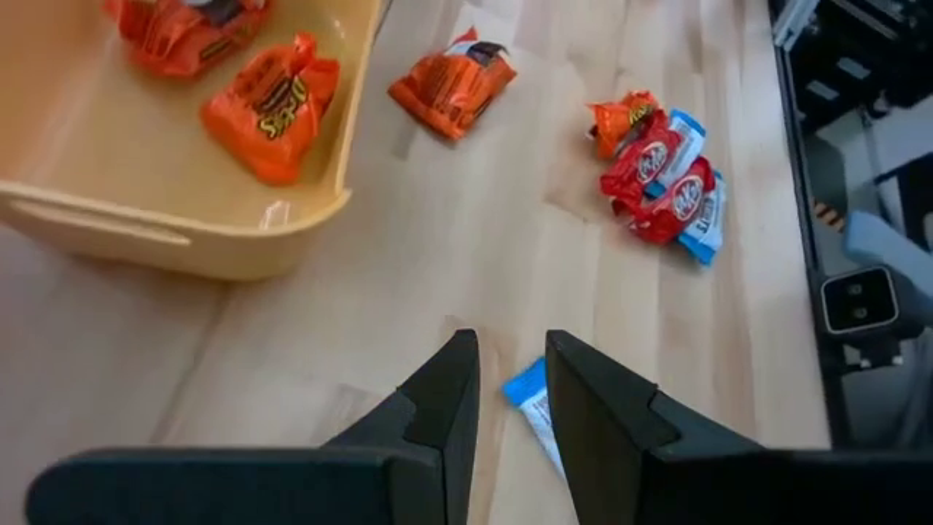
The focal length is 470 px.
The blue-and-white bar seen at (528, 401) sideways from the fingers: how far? right: 0.018 meters
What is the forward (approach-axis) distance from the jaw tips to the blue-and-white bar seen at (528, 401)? 0.100 meters
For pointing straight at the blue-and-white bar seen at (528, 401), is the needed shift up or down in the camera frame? down
